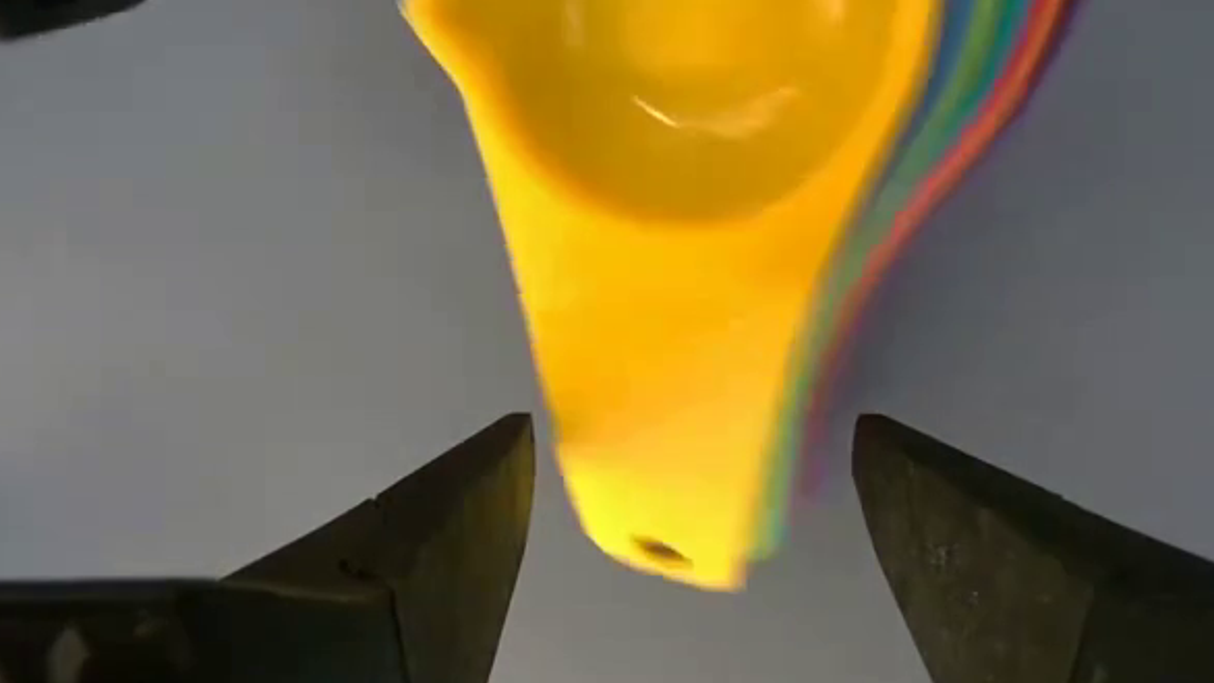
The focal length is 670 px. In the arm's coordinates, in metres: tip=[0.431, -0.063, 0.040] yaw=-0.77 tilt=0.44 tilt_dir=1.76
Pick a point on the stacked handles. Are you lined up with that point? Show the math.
Stacked handles: pixel (672, 443)
Going straight down, the gripper lands at: (713, 427)
Error right in the image ≈ -0.006 m
Error up in the image ≈ -0.003 m
Image right, in the arm's axes = (cos(yaw), sin(yaw)) = (cos(-0.77), sin(-0.77)) = (0.718, -0.696)
Image up, in the arm's axes = (-sin(yaw), cos(yaw)) = (0.696, 0.718)
Move = error right × image right + error up × image up = -0.006 × (0.718, -0.696) + (-0.003) × (0.696, 0.718) = (-0.006, 0.002) m
Goal = tip + move = (0.431, -0.063) + (-0.006, 0.002) = (0.425, -0.061) m
Distance to move = √((-0.006)² + 0.002²) = 0.006 m
Lined up (within 0.02 m)? 0.006 < 0.02, so yes
